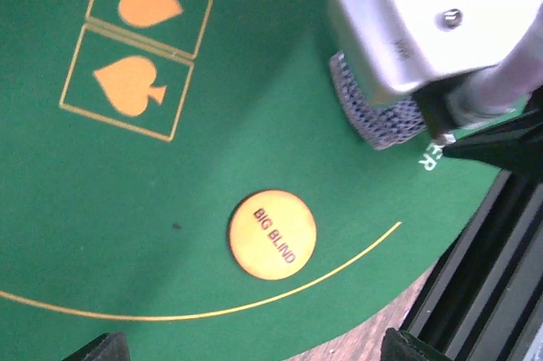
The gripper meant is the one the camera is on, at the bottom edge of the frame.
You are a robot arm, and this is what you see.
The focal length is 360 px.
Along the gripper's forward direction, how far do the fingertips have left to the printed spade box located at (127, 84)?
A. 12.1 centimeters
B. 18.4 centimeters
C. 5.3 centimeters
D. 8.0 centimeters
A
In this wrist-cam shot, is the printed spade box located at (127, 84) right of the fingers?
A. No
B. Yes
A
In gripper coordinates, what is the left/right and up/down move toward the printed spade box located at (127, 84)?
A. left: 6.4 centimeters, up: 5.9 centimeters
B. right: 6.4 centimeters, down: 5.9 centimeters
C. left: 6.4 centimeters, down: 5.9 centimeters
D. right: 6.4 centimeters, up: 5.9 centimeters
A
